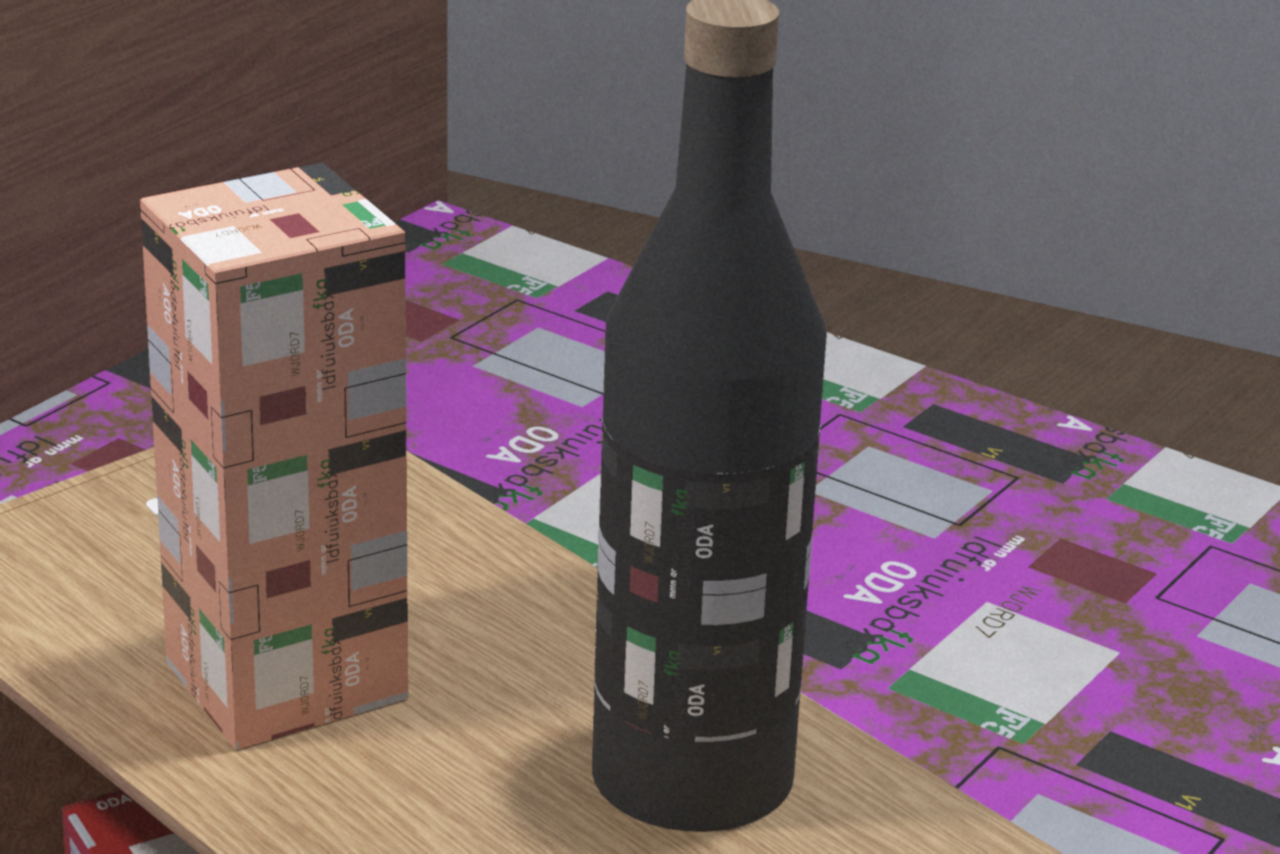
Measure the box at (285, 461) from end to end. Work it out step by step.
Real size ≈ 21.1 cm
Edge pixels: (269, 173), (301, 730)
Apparent size = √((301 - 269)² + (730 - 173)²) = 558 px
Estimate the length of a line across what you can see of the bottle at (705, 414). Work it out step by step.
Real size ≈ 7.4 cm
Edge pixels: (603, 411), (820, 419)
Apparent size = √((820 - 603)² + (419 - 411)²) = 217 px
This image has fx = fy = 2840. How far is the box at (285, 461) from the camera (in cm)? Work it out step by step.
Depth = focal length · real size / apparent size = 2840 · 21.1 / 558 = 107.4 cm
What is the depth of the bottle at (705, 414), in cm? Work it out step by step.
Depth = focal length · real size / apparent size = 2840 · 7.4 / 217 = 96.8 cm
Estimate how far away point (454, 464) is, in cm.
183.7
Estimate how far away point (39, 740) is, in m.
1.273
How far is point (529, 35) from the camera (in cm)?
420.4
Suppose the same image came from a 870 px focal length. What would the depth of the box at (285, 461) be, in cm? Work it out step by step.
Depth = focal length · real size / apparent size = 870 · 21.1 / 558 = 32.9 cm
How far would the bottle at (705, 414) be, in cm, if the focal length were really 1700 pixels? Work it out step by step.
Depth = focal length · real size / apparent size = 1700 · 7.4 / 217 = 58.0 cm
